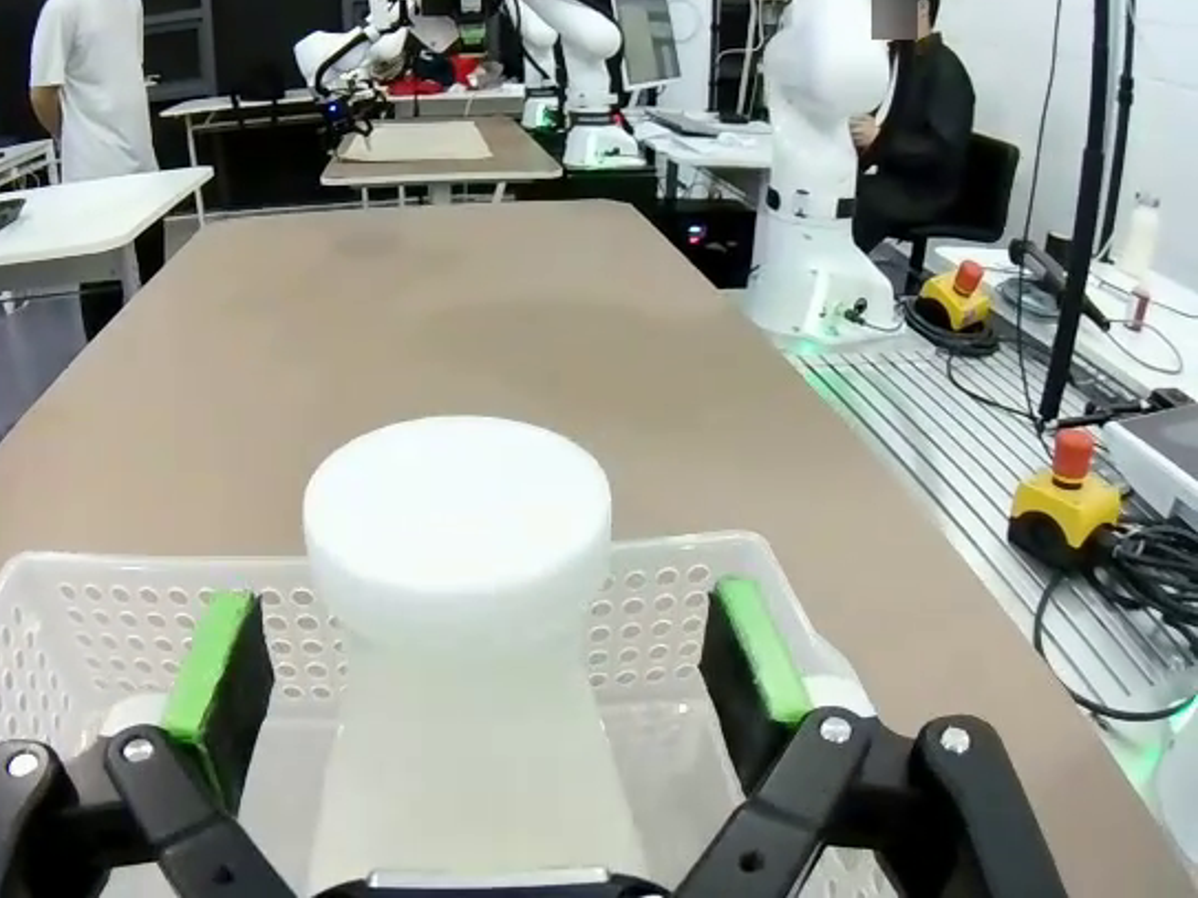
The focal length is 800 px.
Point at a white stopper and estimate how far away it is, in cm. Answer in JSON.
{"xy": [455, 528], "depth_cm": 12.1}
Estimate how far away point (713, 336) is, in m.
0.646
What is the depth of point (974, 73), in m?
2.916
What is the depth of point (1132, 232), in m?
1.102
